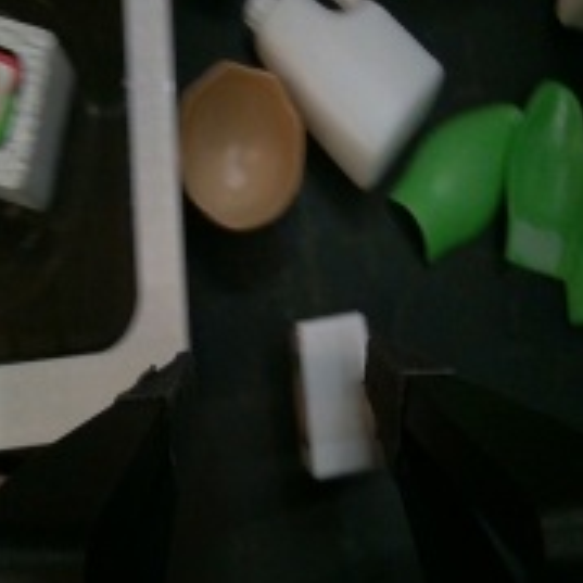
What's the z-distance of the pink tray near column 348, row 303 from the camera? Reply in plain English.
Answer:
I don't see a pink tray.
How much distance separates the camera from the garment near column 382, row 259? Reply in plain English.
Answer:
I can't find the garment in this picture.
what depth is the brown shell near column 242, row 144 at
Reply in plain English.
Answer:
That's 19.0 centimetres.
